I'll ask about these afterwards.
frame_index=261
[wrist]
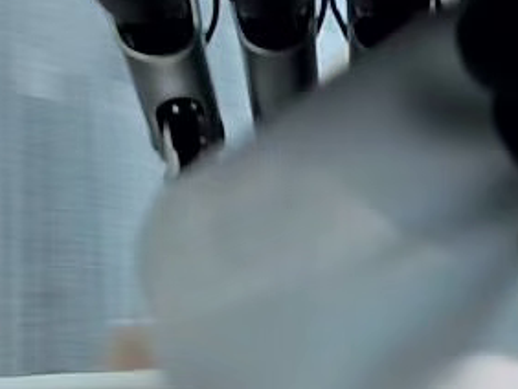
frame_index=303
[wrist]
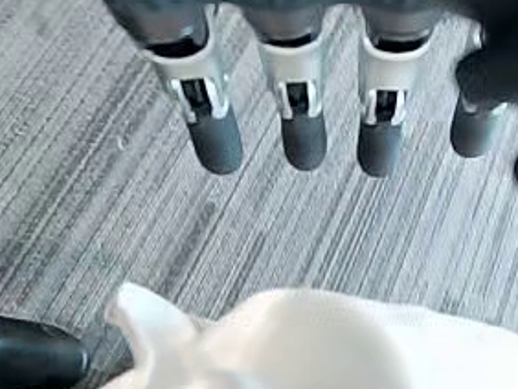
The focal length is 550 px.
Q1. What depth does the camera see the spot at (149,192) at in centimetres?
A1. 61.7cm

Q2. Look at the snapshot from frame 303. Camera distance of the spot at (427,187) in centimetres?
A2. 72.4cm

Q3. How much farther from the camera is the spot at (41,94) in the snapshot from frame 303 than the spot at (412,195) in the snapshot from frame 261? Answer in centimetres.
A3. 51.1cm

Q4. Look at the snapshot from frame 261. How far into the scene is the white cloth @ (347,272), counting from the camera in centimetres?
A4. 9.7cm

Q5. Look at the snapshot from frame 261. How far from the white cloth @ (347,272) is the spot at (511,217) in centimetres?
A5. 3.0cm

